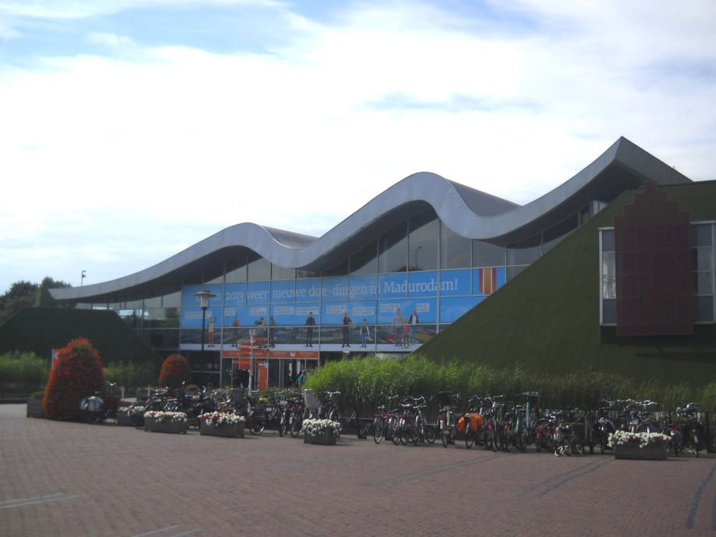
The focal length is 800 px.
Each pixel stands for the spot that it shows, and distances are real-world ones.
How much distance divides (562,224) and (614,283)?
9.54m

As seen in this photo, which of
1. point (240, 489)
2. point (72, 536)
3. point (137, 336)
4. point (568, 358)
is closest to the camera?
point (72, 536)

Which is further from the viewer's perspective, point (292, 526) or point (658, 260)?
point (658, 260)

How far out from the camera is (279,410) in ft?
71.7

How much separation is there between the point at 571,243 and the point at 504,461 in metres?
12.7

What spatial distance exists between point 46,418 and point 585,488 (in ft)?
62.8

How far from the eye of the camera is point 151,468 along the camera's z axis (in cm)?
1363

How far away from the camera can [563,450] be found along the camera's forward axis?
1754cm

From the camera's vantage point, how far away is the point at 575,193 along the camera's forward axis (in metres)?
31.2

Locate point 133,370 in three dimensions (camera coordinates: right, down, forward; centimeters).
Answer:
(-1194, 543, 4267)

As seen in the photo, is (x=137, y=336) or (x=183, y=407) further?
(x=137, y=336)

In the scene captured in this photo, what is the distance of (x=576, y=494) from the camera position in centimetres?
1159

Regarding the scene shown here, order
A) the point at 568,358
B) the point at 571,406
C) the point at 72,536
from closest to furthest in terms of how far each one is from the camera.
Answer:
the point at 72,536 < the point at 571,406 < the point at 568,358

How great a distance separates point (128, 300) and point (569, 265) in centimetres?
3376

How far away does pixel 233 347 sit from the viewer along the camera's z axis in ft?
147

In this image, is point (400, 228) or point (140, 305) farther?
point (140, 305)

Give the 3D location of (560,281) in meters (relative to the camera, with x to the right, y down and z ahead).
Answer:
(6.63, 0.42, 26.22)

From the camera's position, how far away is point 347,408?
22518 mm

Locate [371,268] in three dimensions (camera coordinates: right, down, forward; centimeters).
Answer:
(66, -2, 3953)

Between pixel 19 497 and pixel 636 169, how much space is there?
83.0 ft

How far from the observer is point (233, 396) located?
22925 millimetres

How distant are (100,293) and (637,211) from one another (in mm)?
37884

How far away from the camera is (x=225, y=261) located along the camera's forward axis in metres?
46.3
